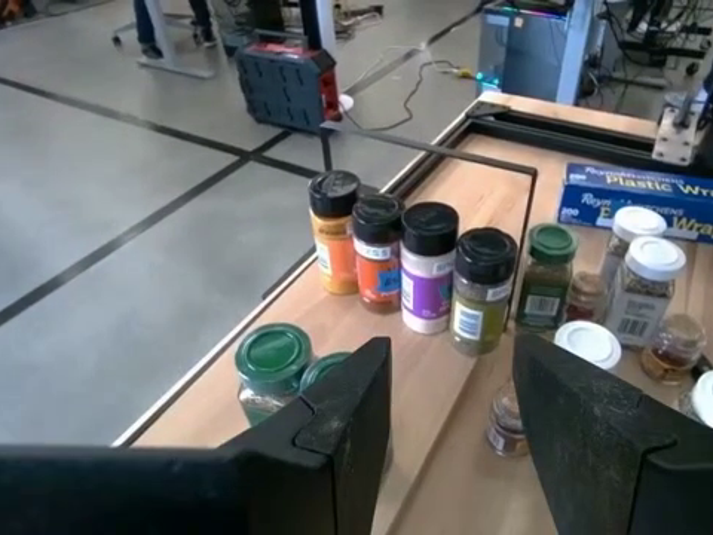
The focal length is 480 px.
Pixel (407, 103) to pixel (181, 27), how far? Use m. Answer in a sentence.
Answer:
The distance is about 2.16 metres.
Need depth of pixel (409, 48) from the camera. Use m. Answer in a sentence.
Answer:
Pixel (409, 48) sits about 3.67 metres away.
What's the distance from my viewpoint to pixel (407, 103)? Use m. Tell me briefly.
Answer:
Looks like 2.91 metres.
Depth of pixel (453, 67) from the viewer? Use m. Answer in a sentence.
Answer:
It's roughly 3.33 metres from the lens.
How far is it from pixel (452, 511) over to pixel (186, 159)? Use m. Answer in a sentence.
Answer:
That's roughly 2.49 metres.
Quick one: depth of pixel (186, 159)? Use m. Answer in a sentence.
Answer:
That's 2.54 metres.
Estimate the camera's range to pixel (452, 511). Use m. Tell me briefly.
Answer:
Somewhere near 0.35 metres.
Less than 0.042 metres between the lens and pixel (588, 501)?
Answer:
no
